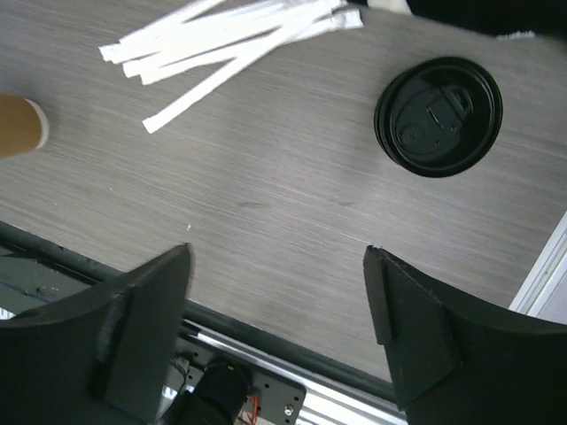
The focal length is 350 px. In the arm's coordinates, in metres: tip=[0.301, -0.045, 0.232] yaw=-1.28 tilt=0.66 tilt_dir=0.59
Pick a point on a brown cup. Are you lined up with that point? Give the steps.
Brown cup: at (19, 127)
Going straight down, the gripper lands at: (330, 179)
Gap right in the picture ≈ -0.341 m
Gap up in the picture ≈ 0.051 m
Picture right, in the arm's axes = (cos(yaw), sin(yaw)) = (cos(-1.28), sin(-1.28)) = (0.287, -0.958)
Picture up, in the arm's axes = (-sin(yaw), cos(yaw)) = (0.958, 0.287)
Move = gap right × picture right + gap up × picture up = -0.341 × (0.287, -0.958) + 0.051 × (0.958, 0.287) = (-0.049, 0.341) m
Target = tip + move = (0.301, -0.045) + (-0.049, 0.341) = (0.252, 0.296) m
Length of the move = √((-0.049)² + 0.341²) = 0.345 m
Lined up (within 0.02 m)? 0.345 ≥ 0.02, so no
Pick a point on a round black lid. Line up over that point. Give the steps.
Round black lid: at (438, 114)
Going straight down, the gripper lands at: (330, 179)
Gap right in the picture ≈ 0.089 m
Gap up in the picture ≈ 0.064 m
Picture right, in the arm's axes = (cos(yaw), sin(yaw)) = (cos(-1.28), sin(-1.28)) = (0.287, -0.958)
Picture up, in the arm's axes = (-sin(yaw), cos(yaw)) = (0.958, 0.287)
Move = gap right × picture right + gap up × picture up = 0.089 × (0.287, -0.958) + 0.064 × (0.958, 0.287) = (0.087, -0.067) m
Target = tip + move = (0.301, -0.045) + (0.087, -0.067) = (0.388, -0.112) m
Length of the move = √(0.087² + (-0.067)²) = 0.110 m
Lined up before moving (within 0.02 m)? 0.110 ≥ 0.02, so no
